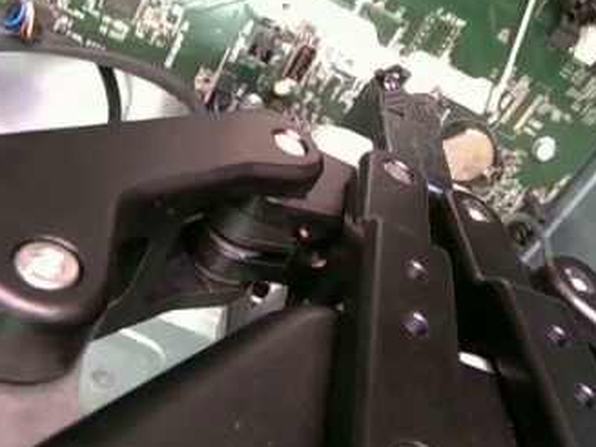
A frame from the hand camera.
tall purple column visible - false
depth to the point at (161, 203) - 9.5 centimeters
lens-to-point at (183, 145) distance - 10.3 centimeters
